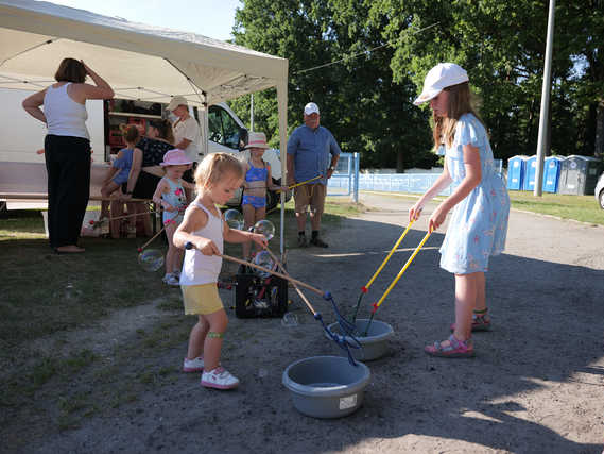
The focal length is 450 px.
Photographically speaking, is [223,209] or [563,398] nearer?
[563,398]

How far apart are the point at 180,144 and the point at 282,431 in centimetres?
525

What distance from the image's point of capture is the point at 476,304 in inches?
139

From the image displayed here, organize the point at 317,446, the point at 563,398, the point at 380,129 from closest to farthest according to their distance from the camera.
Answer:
1. the point at 317,446
2. the point at 563,398
3. the point at 380,129

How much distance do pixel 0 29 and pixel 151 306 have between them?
5.55 metres

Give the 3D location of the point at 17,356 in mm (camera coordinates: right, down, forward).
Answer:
(-1905, 867, 3063)

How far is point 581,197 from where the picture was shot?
19900 millimetres

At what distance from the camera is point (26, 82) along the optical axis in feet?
28.8

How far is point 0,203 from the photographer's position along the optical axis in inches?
367

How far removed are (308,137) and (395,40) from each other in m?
24.7

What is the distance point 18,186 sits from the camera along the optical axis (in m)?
6.61

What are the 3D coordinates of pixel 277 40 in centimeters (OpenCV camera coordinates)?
(-198, -1512, 3705)

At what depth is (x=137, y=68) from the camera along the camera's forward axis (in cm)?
860

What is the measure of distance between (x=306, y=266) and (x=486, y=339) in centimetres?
278

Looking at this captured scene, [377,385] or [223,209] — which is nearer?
[377,385]

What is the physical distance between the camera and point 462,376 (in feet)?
9.29

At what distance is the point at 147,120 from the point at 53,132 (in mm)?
5582

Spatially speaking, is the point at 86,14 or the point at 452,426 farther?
the point at 86,14

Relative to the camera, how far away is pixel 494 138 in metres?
36.2

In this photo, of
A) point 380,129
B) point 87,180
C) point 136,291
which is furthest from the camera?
point 380,129

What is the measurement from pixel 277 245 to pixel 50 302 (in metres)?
3.59

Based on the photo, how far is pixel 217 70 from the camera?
8.15 meters

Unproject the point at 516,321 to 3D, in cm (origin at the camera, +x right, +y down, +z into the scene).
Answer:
(182, 80, 386)
